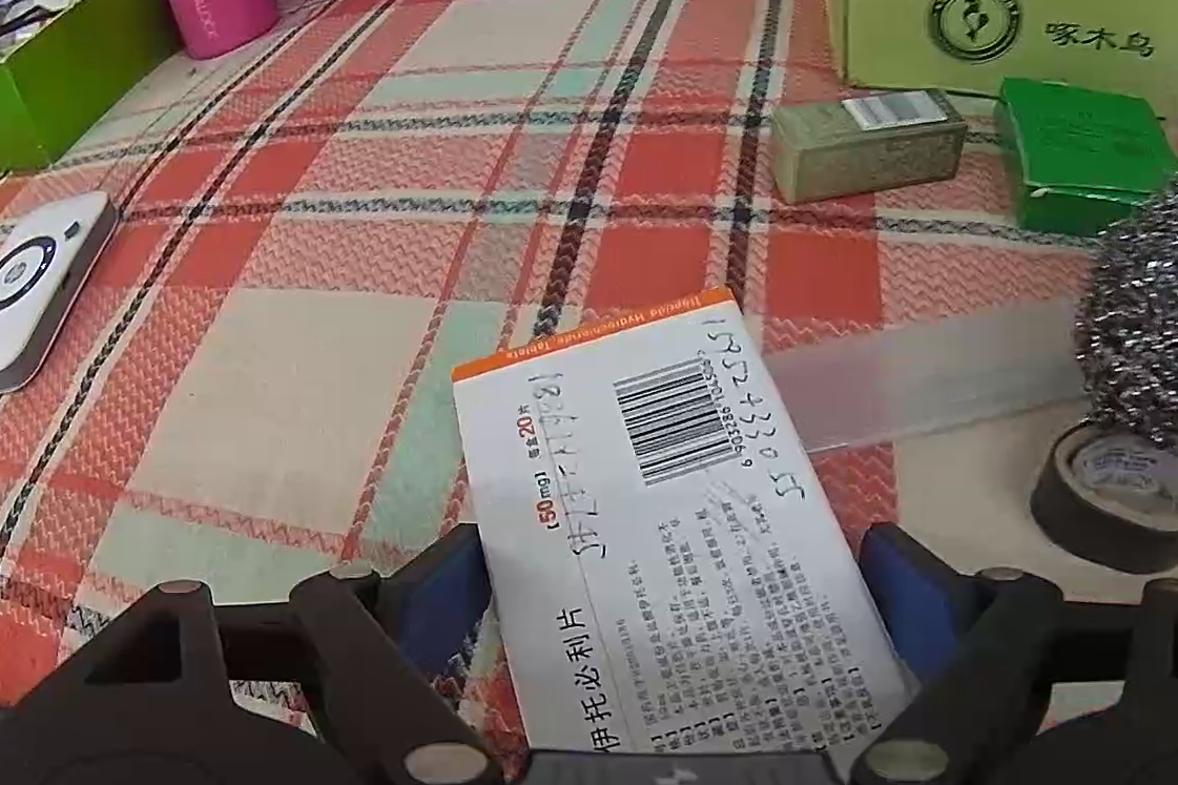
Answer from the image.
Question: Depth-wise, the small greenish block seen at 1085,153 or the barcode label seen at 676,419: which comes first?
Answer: barcode label

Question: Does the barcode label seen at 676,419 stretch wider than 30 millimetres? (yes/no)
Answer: no

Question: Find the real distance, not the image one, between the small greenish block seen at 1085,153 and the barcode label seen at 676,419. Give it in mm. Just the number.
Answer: 166

